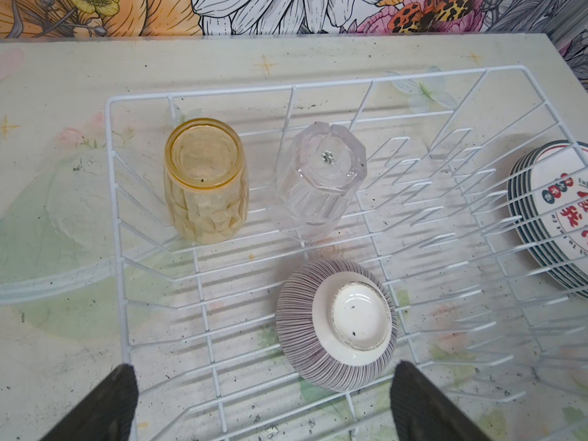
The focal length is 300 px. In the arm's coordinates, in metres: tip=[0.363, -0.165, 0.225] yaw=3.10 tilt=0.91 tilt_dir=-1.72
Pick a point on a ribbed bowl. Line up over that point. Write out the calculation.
Ribbed bowl: pixel (337, 324)
Going straight down, the gripper lands at: (230, 370)
Offset right in the image ~ 0.078 m
Offset up in the image ~ 0.031 m
Image right, in the arm's axes = (cos(yaw), sin(yaw)) = (cos(3.10), sin(3.10)) = (-0.999, 0.042)
Image up, in the arm's axes = (-sin(yaw), cos(yaw)) = (-0.042, -0.999)
Move = offset right * image right + offset up * image up = 0.078 * (-0.999, 0.042) + 0.031 * (-0.042, -0.999) = (-0.079, -0.028) m
New position = tip + move = (0.363, -0.165) + (-0.079, -0.028) = (0.284, -0.193) m
Length of the move = sqrt((-0.079)**2 + (-0.028)**2) = 0.084 m
Lined up before moving (within 0.02 m)? 0.084 >= 0.02, so no
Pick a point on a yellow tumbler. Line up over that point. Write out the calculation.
Yellow tumbler: pixel (206, 180)
Going straight down, the gripper lands at: (230, 370)
Offset right in the image ~ -0.030 m
Offset up in the image ~ 0.123 m
Image right, in the arm's axes = (cos(yaw), sin(yaw)) = (cos(3.10), sin(3.10)) = (-0.999, 0.042)
Image up, in the arm's axes = (-sin(yaw), cos(yaw)) = (-0.042, -0.999)
Move = offset right * image right + offset up * image up = -0.030 * (-0.999, 0.042) + 0.123 * (-0.042, -0.999) = (0.025, -0.124) m
New position = tip + move = (0.363, -0.165) + (0.025, -0.124) = (0.388, -0.289) m
Length of the move = sqrt(0.025**2 + (-0.124)**2) = 0.126 m
Lined up before moving (within 0.02 m)? 0.126 >= 0.02, so no
